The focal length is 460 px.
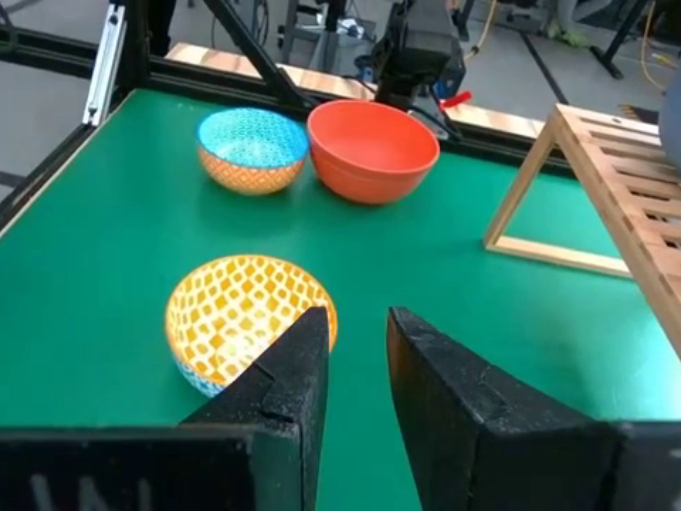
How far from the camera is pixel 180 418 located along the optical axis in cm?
31.3

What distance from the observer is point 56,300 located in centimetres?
36.1

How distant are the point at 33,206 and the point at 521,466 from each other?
49.8 cm

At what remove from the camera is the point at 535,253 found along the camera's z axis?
522 millimetres

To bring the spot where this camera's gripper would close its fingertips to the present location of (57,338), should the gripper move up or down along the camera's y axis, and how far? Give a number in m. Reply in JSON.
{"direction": "down", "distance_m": 0.043}

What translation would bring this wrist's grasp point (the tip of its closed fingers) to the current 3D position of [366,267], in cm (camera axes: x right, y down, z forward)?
(1.9, -0.7, 35.1)

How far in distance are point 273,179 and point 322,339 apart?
1.304 ft

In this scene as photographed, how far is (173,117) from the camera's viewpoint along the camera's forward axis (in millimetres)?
596

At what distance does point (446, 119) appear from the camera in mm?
680

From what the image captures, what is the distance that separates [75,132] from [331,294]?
0.368 meters

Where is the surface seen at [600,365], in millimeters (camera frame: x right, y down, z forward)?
(238, 101, 427)

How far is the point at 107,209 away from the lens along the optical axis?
17.60 inches

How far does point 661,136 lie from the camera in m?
0.350

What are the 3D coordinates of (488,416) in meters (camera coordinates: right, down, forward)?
(0.020, 0.021, 0.062)

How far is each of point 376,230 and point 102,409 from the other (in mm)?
312

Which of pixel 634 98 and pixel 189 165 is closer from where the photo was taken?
pixel 189 165

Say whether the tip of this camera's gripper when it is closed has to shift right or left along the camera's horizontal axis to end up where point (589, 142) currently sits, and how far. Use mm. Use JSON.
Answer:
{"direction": "right", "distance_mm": 193}

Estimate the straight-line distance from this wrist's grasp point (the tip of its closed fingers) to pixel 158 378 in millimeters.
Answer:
271

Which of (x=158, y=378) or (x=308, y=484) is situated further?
(x=158, y=378)

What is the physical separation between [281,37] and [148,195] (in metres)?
2.684

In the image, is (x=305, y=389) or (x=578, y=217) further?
(x=578, y=217)

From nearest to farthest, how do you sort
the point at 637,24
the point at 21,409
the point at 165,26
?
the point at 21,409
the point at 165,26
the point at 637,24

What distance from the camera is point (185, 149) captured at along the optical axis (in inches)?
21.54

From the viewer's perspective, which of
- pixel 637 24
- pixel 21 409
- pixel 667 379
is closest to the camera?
pixel 21 409

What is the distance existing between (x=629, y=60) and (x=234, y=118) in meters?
4.743

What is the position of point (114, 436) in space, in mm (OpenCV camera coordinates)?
(-17, 13, 34)

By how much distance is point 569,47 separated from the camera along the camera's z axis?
4100mm
